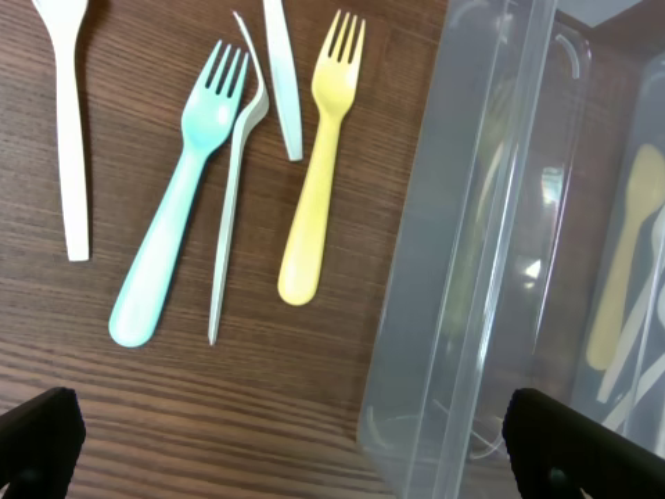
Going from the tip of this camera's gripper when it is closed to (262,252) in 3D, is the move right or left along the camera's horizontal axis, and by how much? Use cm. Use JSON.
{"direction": "left", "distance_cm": 3.0}

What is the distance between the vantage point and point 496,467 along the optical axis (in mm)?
296

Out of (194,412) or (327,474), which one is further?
(327,474)

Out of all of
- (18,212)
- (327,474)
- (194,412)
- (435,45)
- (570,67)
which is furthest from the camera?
(570,67)

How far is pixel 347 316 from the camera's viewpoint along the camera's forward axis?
26.0cm

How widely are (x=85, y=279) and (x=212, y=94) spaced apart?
0.370 feet

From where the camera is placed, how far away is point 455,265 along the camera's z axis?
0.735ft

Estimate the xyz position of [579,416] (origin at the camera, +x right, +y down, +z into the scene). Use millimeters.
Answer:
(43, 29, 81)

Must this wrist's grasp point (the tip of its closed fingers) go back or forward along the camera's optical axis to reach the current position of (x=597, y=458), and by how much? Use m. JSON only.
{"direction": "back", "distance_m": 0.024}

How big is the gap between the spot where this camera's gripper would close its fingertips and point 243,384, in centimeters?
15.5

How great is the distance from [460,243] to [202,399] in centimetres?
17.7

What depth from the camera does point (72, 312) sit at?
0.210m

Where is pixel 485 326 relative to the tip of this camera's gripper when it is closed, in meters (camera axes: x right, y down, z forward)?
(0.068, -0.004, 0.087)

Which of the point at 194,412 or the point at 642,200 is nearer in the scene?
the point at 194,412

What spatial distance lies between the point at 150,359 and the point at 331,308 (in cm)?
10.1

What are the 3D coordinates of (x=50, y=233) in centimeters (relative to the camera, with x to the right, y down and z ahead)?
(-13.6, -0.8, 20.6)

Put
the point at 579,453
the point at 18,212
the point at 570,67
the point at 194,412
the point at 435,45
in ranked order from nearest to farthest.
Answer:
the point at 579,453 < the point at 18,212 < the point at 194,412 < the point at 435,45 < the point at 570,67

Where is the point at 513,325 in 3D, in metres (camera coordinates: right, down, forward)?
(0.116, 0.049, 0.299)

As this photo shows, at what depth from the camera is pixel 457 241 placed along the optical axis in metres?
0.282

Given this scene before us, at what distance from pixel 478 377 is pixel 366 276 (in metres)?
0.098

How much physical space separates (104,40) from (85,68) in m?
0.017

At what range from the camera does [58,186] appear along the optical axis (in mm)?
207

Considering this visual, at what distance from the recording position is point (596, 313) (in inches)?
12.59

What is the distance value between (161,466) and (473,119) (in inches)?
10.56

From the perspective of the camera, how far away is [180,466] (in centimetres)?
22.8

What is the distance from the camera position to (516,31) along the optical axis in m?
0.294

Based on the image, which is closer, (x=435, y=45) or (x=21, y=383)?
(x=21, y=383)
